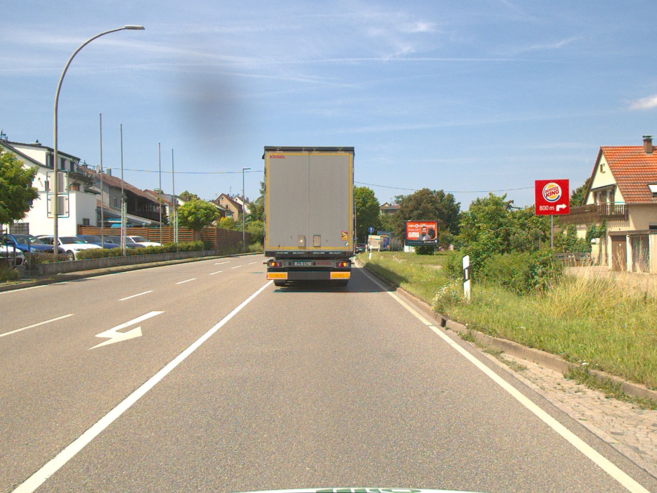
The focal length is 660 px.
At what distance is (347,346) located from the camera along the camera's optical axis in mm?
9639

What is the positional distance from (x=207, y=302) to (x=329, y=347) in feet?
22.6

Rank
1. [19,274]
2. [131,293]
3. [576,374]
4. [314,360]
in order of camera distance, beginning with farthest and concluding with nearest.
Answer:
[19,274] > [131,293] > [314,360] > [576,374]

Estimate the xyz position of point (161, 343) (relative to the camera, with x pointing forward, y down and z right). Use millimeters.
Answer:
(9841, 1363, -2469)

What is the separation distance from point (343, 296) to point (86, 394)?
38.7ft

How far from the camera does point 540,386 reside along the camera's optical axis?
7.15m

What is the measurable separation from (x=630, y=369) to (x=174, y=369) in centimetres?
508

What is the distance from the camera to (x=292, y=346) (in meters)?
9.56

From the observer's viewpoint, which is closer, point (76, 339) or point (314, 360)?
point (314, 360)

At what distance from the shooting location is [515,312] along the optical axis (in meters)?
11.3

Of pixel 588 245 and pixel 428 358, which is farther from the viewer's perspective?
pixel 588 245

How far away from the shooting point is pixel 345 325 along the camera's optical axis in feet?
39.3

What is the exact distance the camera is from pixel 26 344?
9.58m

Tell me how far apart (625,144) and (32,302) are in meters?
51.9

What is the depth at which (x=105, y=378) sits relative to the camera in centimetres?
728

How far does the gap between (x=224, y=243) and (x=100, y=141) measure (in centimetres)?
2559

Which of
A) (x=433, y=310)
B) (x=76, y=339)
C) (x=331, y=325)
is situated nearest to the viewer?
(x=76, y=339)

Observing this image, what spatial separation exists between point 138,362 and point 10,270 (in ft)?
52.0

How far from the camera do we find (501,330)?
982 centimetres

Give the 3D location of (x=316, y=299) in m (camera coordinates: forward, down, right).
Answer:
(16.73, 1.27, -0.29)

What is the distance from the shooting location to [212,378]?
293 inches

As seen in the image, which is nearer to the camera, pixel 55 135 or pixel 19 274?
pixel 19 274

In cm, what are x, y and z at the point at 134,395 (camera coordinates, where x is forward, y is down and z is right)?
(652, 139, -190)
